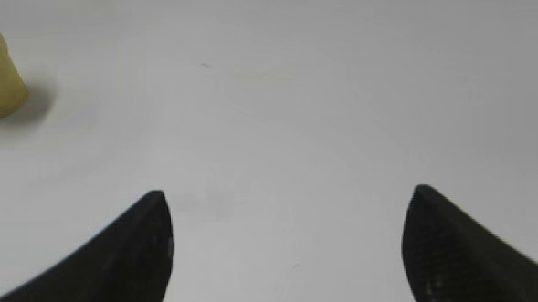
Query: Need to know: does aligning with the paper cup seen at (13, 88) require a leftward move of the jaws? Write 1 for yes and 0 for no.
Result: 1
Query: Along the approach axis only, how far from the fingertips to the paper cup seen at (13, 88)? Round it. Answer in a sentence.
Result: The approach depth from the fingertips to the paper cup seen at (13, 88) is about 30 cm.
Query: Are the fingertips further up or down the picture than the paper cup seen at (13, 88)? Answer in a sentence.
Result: The fingertips are further down in the picture.
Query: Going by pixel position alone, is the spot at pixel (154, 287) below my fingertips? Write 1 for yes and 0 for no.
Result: 1.
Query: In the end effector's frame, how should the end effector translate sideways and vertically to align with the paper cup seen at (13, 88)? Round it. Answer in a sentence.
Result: The sideways and vertical offset from the gripper's axis to the paper cup seen at (13, 88) is 25 cm left and 6 cm down.
